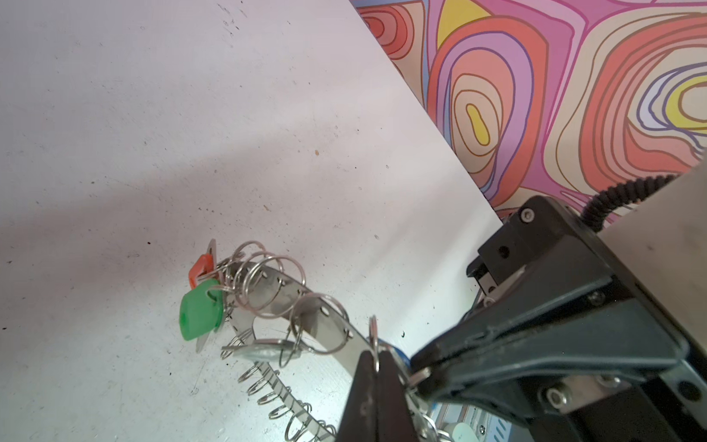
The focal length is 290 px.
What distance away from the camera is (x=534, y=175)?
1.950ft

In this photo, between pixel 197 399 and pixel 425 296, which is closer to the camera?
pixel 197 399

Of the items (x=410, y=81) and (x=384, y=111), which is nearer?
(x=384, y=111)

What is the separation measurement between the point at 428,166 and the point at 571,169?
0.972 ft

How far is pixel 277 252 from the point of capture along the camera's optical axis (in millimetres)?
322

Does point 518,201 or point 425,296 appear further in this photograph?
point 518,201

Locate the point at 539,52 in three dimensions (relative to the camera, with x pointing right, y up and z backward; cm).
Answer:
(34.0, 28.9, -49.0)

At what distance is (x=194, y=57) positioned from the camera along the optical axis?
0.351 metres

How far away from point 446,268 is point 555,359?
386 millimetres

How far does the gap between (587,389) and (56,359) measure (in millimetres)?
306

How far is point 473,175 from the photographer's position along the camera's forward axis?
2.237 feet

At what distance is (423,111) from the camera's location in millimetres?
590

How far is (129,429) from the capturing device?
0.222 m

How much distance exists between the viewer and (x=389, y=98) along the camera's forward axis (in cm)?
54.1

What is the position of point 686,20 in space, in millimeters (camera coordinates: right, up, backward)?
(479, 270, -366)

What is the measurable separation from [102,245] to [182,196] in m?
0.070

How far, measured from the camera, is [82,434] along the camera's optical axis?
211 mm
